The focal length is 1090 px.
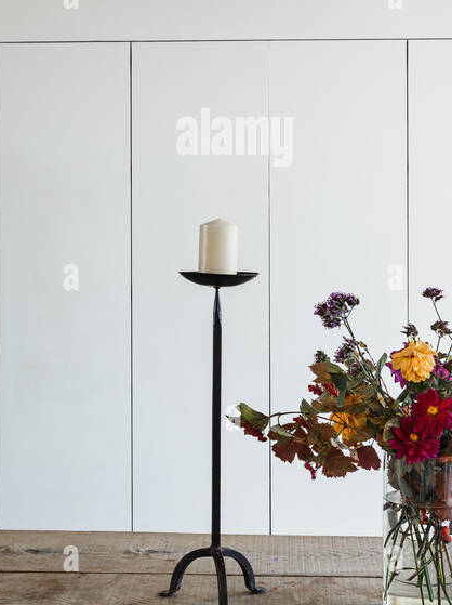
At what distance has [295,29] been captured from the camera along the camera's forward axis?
12.6 feet

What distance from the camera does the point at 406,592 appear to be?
1.81 m

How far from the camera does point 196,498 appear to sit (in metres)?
3.97

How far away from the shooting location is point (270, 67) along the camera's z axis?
3850 millimetres

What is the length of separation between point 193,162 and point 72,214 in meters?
0.47

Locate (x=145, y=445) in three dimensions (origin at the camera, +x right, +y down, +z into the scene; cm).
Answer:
(-29, 50, 397)

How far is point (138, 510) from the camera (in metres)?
3.98

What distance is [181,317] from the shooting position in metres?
3.94

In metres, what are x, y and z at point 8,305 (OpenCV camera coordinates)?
(-0.78, 0.01, 3.96)

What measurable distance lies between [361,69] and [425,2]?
0.33 metres

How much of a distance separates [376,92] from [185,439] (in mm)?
1411

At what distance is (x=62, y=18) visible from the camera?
3.86 m

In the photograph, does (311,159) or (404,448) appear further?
(311,159)

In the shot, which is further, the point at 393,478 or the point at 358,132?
the point at 358,132

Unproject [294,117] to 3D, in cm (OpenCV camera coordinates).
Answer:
(25, -66, 386)

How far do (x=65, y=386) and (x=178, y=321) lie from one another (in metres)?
0.47

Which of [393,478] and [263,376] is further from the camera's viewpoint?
[263,376]

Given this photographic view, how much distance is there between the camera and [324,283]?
3915mm

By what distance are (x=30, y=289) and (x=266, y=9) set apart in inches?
51.8

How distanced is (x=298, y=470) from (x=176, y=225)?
968 millimetres

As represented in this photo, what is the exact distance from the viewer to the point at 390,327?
3.92 m
